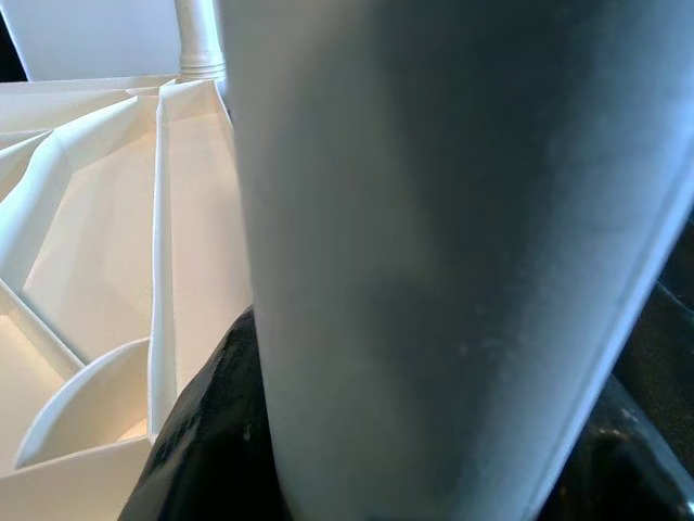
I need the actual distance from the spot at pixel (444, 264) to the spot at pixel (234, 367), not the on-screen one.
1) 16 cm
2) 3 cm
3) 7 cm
2)

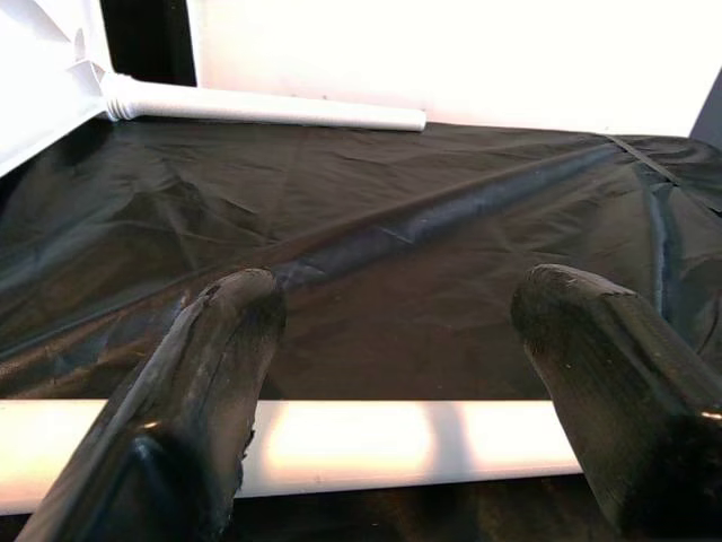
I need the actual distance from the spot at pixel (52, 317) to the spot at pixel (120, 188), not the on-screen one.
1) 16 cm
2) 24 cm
1)

